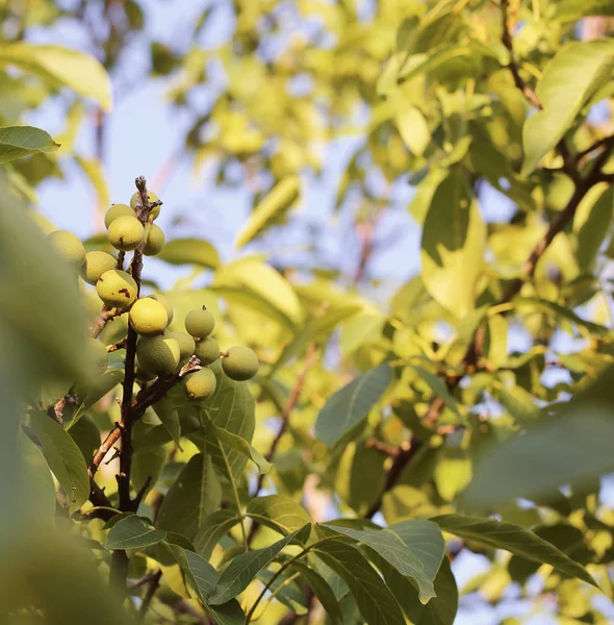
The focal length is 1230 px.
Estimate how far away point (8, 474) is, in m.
0.71
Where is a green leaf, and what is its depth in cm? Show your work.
Pixel: (512, 543)
Edges: (433, 518), (595, 582)
Span in pixels = √((595 - 433)² + (582 - 518)²) = 174 px
True span ≈ 18.1 cm
Depth = focal length × true span / span in pixels = 1230 × 18.1 / 174 = 127.9 cm
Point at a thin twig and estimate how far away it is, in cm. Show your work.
Pixel: (150, 594)
Edges: (139, 620), (160, 569)
Span in pixels = √((160 - 139)² + (620 - 569)²) = 55 px
True span ≈ 6.1 cm
Depth = focal length × true span / span in pixels = 1230 × 6.1 / 55 = 136.4 cm
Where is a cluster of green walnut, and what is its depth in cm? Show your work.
Pixel: (152, 306)
Edges: (67, 231), (214, 390)
Span in pixels = √((214 - 67)² + (390 - 231)²) = 217 px
True span ≈ 20.3 cm
Depth = focal length × true span / span in pixels = 1230 × 20.3 / 217 = 115.1 cm
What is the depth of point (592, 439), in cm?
72.1
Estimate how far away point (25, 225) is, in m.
0.74
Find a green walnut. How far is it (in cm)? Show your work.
Pixel: (117, 289)
Edges: (98, 278), (134, 299)
Span in pixels = √((134 - 98)² + (299 - 278)²) = 42 px
True span ≈ 3.9 cm
Depth = focal length × true span / span in pixels = 1230 × 3.9 / 42 = 114.2 cm
